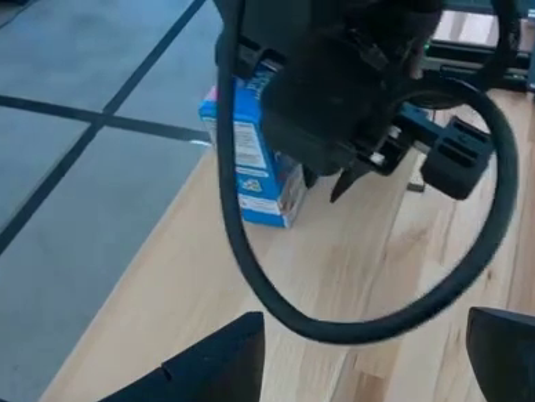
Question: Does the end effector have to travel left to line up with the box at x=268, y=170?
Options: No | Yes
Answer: Yes

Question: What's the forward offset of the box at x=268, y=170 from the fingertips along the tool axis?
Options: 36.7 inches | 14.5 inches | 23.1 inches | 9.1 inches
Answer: 9.1 inches

